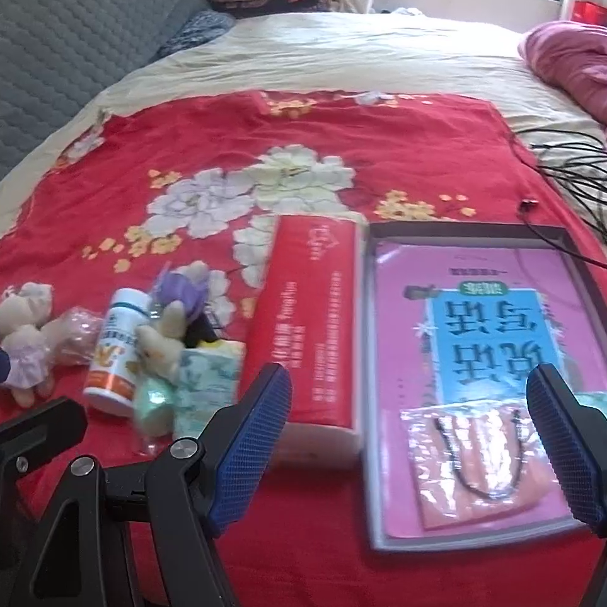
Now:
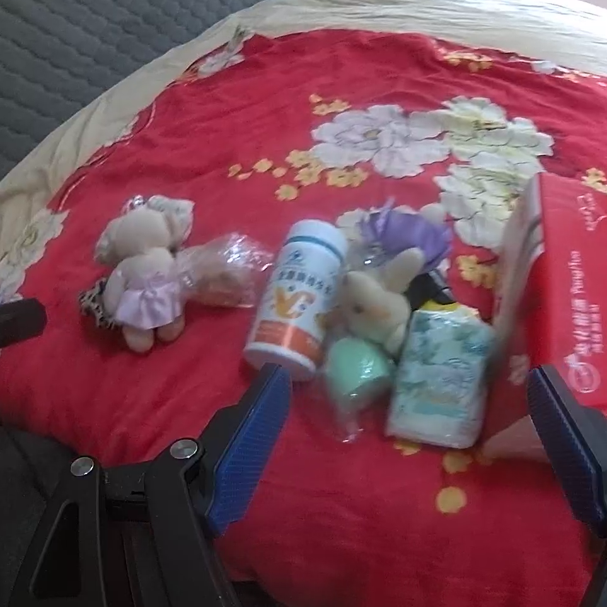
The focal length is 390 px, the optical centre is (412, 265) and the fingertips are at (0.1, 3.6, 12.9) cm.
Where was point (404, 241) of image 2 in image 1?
[171, 297]
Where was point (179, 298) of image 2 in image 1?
[45, 362]
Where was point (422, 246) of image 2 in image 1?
[182, 298]
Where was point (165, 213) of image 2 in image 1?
[28, 297]
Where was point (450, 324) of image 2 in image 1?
[205, 358]
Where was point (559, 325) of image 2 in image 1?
[260, 348]
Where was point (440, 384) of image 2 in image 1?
[206, 406]
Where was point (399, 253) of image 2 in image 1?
[166, 306]
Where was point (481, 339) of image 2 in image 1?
[234, 366]
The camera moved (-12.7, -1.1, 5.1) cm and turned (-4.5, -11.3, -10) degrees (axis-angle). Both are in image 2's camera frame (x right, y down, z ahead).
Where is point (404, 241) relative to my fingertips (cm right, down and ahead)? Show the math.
In image 1: (171, 297)
Lens distortion: too large to triangulate
Depth by eye ≈ 24.0 cm
Right of the camera = (x - centre x) * depth / focal length = (404 - 412) * 24.0 / 390 = -0.5 cm
Down from the camera = (y - centre y) * depth / focal length = (241 - 265) * 24.0 / 390 = -1.5 cm
From the fingertips = (right, down, depth) - fingertips = (-0.5, -1.5, 24.0) - (0.1, 3.6, 12.9) = (-0.6, -5.1, 11.1) cm
If I closed now, would that point be between the fingertips? no
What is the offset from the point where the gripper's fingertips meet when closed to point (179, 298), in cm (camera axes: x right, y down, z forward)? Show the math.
In image 1: (45, 362)
Lens distortion: too large to triangulate
Depth by eye ≈ 24.2 cm
Right of the camera ≈ -16.6 cm
Down from the camera ≈ 2.3 cm
From the fingertips = (right, down, depth) - fingertips = (-16.6, 2.3, 24.2) - (0.1, 3.6, 12.9) = (-16.7, -1.3, 11.3) cm
If I closed now, would that point be between the fingertips? no
